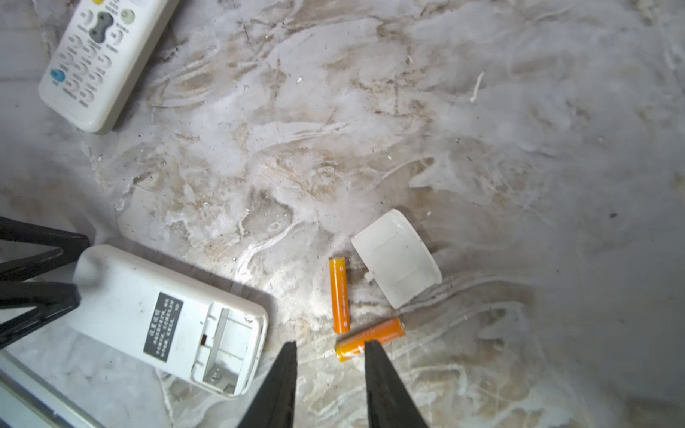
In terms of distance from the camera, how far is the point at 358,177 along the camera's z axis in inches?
6.33

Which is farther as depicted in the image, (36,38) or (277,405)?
(36,38)

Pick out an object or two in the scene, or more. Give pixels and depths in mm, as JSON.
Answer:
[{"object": "face-down remote", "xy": [164, 319], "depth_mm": 150}, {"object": "white cover", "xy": [398, 256], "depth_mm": 157}, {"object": "orange battery", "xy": [339, 296], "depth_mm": 153}]

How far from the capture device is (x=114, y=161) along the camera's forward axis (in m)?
0.173

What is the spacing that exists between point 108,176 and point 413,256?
0.218m

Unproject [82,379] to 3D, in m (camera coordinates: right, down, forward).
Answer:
(-0.188, 0.112, 0.174)

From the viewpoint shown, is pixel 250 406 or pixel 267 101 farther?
pixel 267 101

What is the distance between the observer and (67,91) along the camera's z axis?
15.2 cm

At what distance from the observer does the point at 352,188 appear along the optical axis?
0.161m

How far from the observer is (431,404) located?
157mm

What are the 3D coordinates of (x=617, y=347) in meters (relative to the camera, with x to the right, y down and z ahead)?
(0.154, 0.070, 0.150)

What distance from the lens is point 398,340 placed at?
0.159 meters

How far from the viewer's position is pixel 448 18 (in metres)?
0.157

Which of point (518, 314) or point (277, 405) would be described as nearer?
point (277, 405)

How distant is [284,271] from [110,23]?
181 mm

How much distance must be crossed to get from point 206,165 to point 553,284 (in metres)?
0.226

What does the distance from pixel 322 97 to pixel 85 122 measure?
151 mm

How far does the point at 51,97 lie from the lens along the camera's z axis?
0.502 ft
